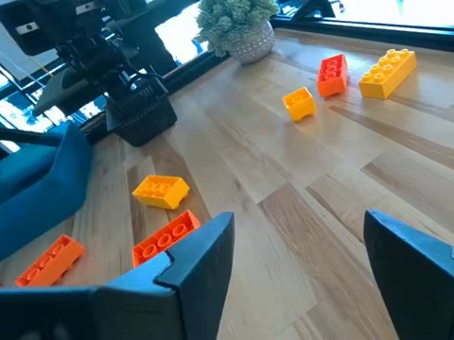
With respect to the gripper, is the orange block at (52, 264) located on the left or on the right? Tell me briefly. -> Left!
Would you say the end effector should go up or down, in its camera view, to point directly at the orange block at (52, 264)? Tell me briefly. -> The gripper should go down.
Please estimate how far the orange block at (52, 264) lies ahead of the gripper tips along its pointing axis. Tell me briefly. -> 179 mm.
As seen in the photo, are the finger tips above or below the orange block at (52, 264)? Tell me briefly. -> The finger tips appear above the orange block at (52, 264) in the photo.
